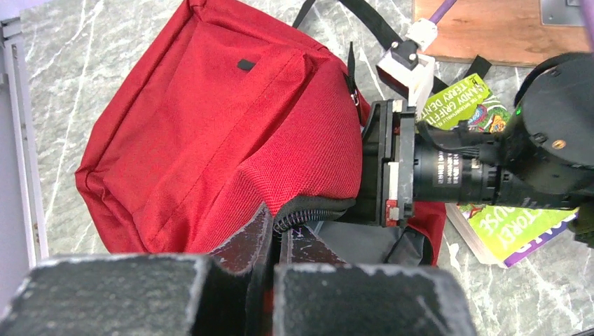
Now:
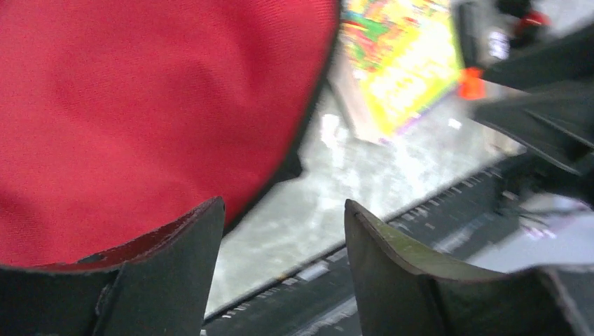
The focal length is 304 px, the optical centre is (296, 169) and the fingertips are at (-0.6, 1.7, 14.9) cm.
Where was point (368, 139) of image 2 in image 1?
[491, 264]
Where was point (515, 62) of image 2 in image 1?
out of view
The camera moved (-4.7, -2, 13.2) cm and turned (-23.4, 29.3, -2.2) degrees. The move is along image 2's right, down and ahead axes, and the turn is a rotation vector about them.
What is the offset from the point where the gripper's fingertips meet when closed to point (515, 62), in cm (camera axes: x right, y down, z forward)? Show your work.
In image 1: out of view, so can't triangulate
Depth by eye ≈ 25.7 cm
Right of the camera ≈ 18.8 cm
Down from the camera ≈ -9.2 cm
From the fingertips = (right, down, depth) − fingertips = (18.8, -9.2, 25.7) − (-0.6, 1.7, 14.9) = (19.4, -10.9, 10.8) cm
Between the fingers? no
